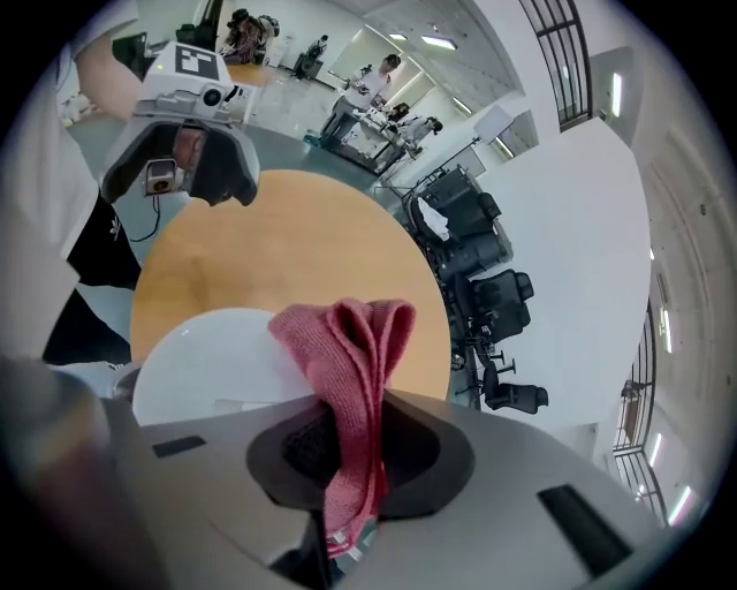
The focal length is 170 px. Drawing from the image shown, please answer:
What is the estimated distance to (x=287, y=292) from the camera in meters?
0.39

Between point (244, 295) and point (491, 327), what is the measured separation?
96.41 inches

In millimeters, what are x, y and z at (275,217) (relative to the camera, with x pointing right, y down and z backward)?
(-236, -228, -408)

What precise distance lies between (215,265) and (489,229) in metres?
2.34

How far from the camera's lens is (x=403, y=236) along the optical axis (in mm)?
738

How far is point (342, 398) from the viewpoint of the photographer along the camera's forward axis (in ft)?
0.25

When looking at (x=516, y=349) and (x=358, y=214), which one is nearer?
(x=358, y=214)

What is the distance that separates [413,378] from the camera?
0.56m

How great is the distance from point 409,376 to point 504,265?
249.7 centimetres

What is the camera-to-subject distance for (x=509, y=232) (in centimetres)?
201.8

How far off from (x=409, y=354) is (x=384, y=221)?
529mm

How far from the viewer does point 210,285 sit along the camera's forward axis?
11.30 inches

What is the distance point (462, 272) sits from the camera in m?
2.05

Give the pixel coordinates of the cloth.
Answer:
[344, 347]

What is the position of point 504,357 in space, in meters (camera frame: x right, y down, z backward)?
(2.014, 0.787, -2.045)

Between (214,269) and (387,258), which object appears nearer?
(214,269)

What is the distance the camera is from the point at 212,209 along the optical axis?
0.31 m

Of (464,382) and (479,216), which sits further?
(464,382)
